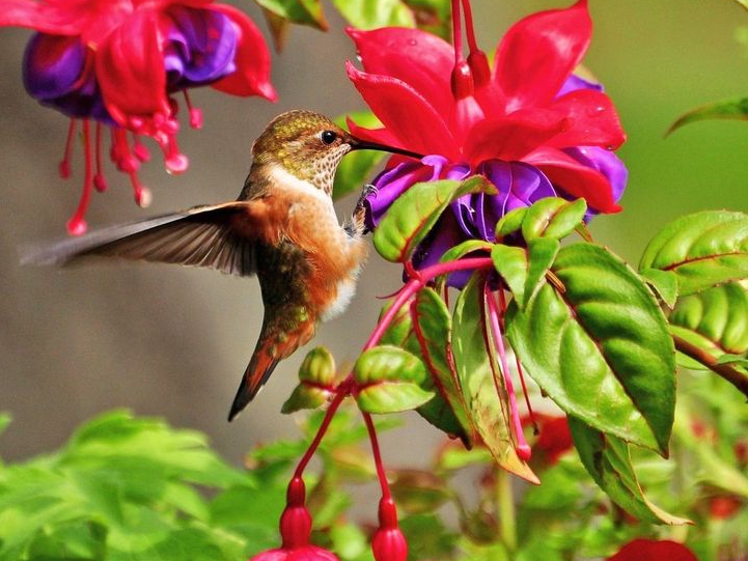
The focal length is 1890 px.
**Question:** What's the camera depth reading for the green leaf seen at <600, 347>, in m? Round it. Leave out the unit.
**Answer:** 0.35

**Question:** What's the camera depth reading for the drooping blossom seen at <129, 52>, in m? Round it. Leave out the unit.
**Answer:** 0.44

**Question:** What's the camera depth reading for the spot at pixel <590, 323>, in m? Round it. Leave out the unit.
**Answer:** 0.35

